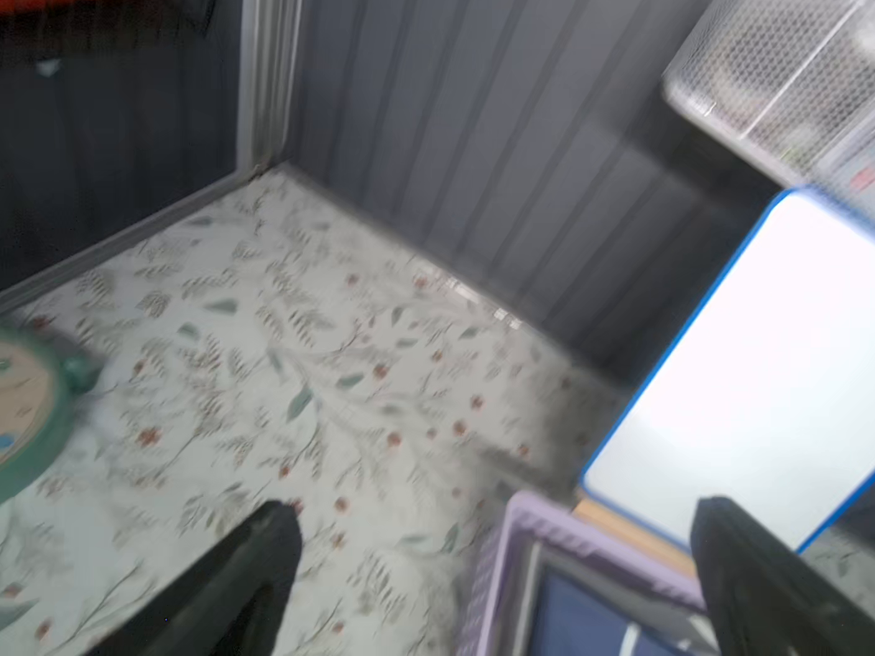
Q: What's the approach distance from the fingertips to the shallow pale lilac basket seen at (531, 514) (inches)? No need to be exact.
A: Around 7 inches forward.
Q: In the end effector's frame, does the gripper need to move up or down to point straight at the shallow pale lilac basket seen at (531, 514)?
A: The gripper should go down.
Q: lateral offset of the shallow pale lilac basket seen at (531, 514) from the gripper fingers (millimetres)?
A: Best guess: 35 millimetres right.
